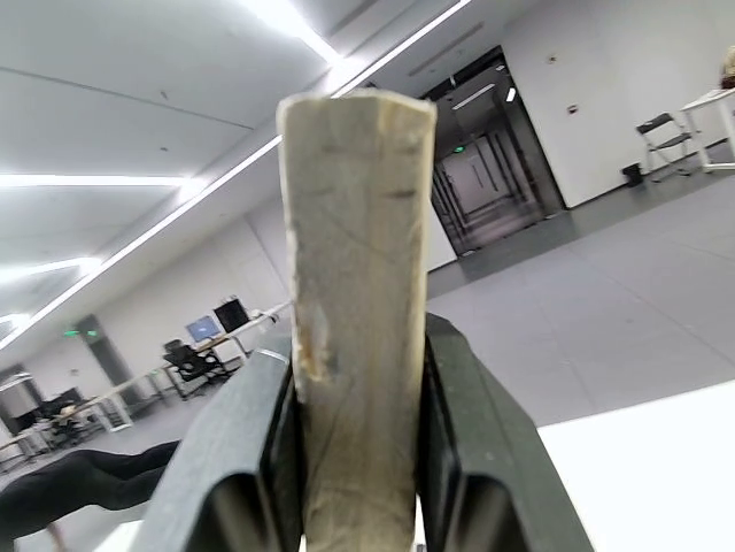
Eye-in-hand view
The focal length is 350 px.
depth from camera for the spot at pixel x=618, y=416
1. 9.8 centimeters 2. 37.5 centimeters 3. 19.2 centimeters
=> 2
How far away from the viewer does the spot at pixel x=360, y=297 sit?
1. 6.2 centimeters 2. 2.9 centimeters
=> 1
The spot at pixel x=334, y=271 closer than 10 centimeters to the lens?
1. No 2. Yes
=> 2
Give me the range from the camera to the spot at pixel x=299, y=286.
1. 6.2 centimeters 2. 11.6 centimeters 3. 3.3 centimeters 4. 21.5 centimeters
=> 1
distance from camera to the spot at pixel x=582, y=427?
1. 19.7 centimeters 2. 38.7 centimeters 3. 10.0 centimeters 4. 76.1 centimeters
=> 2
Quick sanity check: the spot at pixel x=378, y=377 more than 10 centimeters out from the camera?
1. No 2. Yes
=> 1
